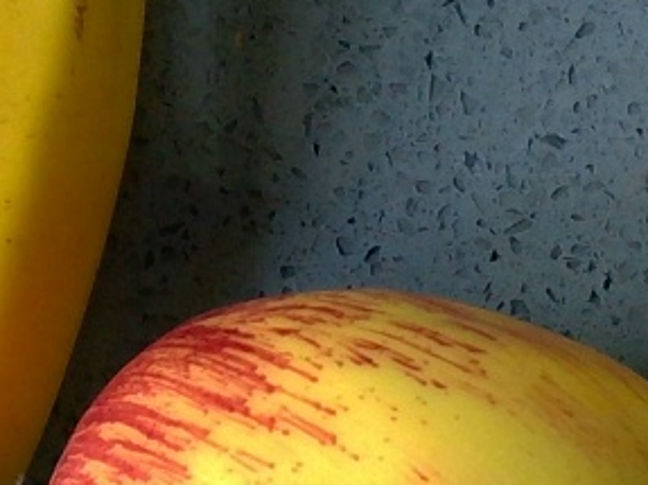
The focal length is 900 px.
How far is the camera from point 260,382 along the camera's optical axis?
71mm

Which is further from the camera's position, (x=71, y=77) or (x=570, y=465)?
(x=71, y=77)

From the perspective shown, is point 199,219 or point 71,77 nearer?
point 71,77

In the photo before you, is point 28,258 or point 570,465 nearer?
point 570,465

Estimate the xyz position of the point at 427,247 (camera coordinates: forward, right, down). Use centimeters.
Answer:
(13.3, 1.5, 0.1)

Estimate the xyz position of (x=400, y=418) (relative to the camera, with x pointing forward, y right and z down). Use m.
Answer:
(0.067, 0.006, 0.013)

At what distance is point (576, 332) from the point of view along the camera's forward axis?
133mm

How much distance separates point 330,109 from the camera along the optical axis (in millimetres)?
136

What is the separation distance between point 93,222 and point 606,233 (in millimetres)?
75

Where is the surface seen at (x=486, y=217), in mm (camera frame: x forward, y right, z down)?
(135, 24, -3)

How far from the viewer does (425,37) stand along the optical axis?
0.14 meters

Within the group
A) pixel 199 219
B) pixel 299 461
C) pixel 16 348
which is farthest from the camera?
pixel 199 219

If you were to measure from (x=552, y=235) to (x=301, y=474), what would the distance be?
0.08 metres

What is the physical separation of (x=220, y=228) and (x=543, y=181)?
0.05 meters

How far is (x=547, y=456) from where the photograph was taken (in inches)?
2.63

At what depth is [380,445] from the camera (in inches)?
2.59

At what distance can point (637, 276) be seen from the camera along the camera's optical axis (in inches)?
5.31

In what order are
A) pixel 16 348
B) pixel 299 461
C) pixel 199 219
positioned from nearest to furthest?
pixel 299 461, pixel 16 348, pixel 199 219

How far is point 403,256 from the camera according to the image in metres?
0.13

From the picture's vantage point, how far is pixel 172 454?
69mm

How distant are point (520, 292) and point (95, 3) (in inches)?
2.80
